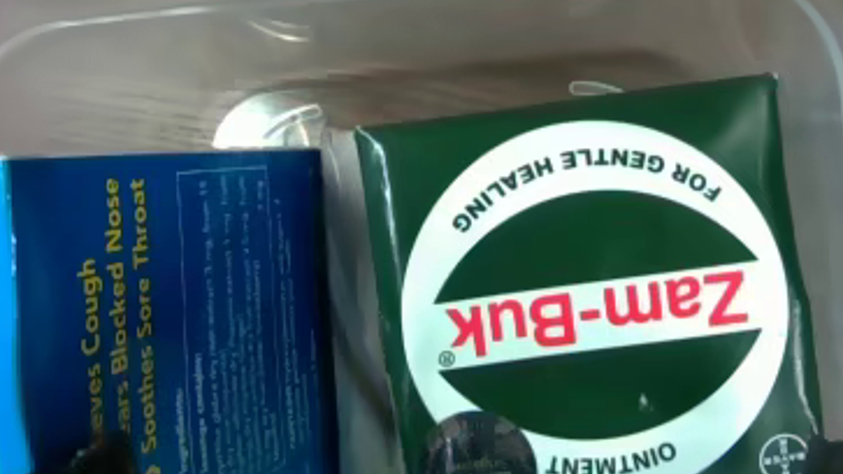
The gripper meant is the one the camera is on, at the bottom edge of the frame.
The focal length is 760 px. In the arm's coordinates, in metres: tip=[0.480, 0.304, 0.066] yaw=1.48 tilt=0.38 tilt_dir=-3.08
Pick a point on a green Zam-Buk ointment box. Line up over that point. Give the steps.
Green Zam-Buk ointment box: pixel (595, 310)
Spot straight below the gripper: (492, 435)
Gap right in the image ≈ 0.014 m
Gap up in the image ≈ 0.017 m
Image right, in the arm's axes = (cos(yaw), sin(yaw)) = (cos(1.48), sin(1.48)) = (0.091, 0.996)
Image up, in the arm's axes = (-sin(yaw), cos(yaw)) = (-0.996, 0.091)
Move = gap right × image right + gap up × image up = 0.014 × (0.091, 0.996) + 0.017 × (-0.996, 0.091) = (-0.016, 0.015) m
New position = tip + move = (0.480, 0.304) + (-0.016, 0.015) = (0.464, 0.319) m
Length of the move = √((-0.016)² + 0.015²) = 0.022 m
Already lined up (within 0.02 m)? 0.022 ≥ 0.02, so no
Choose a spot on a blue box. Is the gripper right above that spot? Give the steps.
Blue box: pixel (94, 291)
Spot straight below the gripper: (492, 435)
Gap right in the image ≈ -0.045 m
Gap up in the image ≈ 0.023 m
Image right, in the arm's axes = (cos(yaw), sin(yaw)) = (cos(1.48), sin(1.48)) = (0.091, 0.996)
Image up, in the arm's axes = (-sin(yaw), cos(yaw)) = (-0.996, 0.091)
Move = gap right × image right + gap up × image up = -0.045 × (0.091, 0.996) + 0.023 × (-0.996, 0.091) = (-0.027, -0.043) m
New position = tip + move = (0.480, 0.304) + (-0.027, -0.043) = (0.453, 0.261) m
Length of the move = √((-0.027)² + (-0.043)²) = 0.051 m
Lined up (within 0.02 m)? 0.051 ≥ 0.02, so no
